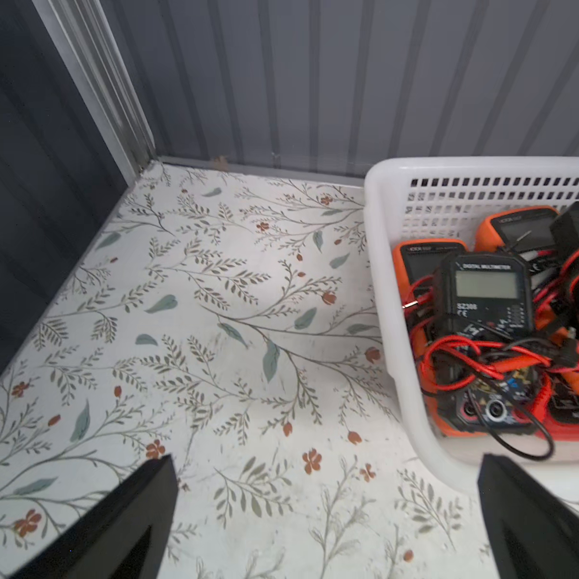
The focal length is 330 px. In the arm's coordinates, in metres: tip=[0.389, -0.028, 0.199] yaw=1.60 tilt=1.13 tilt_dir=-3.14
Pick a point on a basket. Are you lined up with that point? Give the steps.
Basket: pixel (427, 198)
Spot straight below the gripper: (313, 526)
Error right in the image ≈ 0.112 m
Error up in the image ≈ 0.254 m
Image right, in the arm's axes = (cos(yaw), sin(yaw)) = (cos(1.60), sin(1.60)) = (-0.029, 1.000)
Image up, in the arm's axes = (-sin(yaw), cos(yaw)) = (-1.000, -0.029)
Move = error right · image right + error up · image up = 0.112 · (-0.029, 1.000) + 0.254 · (-1.000, -0.029) = (-0.257, 0.105) m
New position = tip + move = (0.389, -0.028) + (-0.257, 0.105) = (0.132, 0.077) m
Length of the move = √((-0.257)² + 0.105²) = 0.278 m
Lined up (within 0.02 m)? 0.278 ≥ 0.02, so no
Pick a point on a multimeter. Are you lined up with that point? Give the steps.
Multimeter: pixel (514, 230)
Spot straight below the gripper: (313, 526)
Error right in the image ≈ 0.181 m
Error up in the image ≈ 0.204 m
Image right, in the arm's axes = (cos(yaw), sin(yaw)) = (cos(1.60), sin(1.60)) = (-0.029, 1.000)
Image up, in the arm's axes = (-sin(yaw), cos(yaw)) = (-1.000, -0.029)
Move = error right · image right + error up · image up = 0.181 · (-0.029, 1.000) + 0.204 · (-1.000, -0.029) = (-0.209, 0.175) m
New position = tip + move = (0.389, -0.028) + (-0.209, 0.175) = (0.180, 0.147) m
Length of the move = √((-0.209)² + 0.175²) = 0.273 m
Lined up (within 0.02 m)? 0.273 ≥ 0.02, so no
